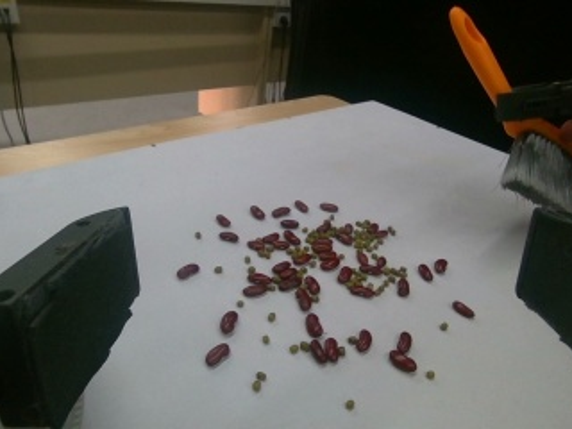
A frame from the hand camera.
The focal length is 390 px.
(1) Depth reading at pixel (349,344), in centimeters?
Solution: 22.6 centimeters
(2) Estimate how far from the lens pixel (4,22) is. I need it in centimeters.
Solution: 112.8 centimeters
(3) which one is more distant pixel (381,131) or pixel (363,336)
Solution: Pixel (381,131)
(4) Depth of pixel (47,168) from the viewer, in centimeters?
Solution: 34.5 centimeters
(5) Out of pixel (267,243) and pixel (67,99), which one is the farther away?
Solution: Pixel (67,99)
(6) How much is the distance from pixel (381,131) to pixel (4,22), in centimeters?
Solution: 121.6 centimeters
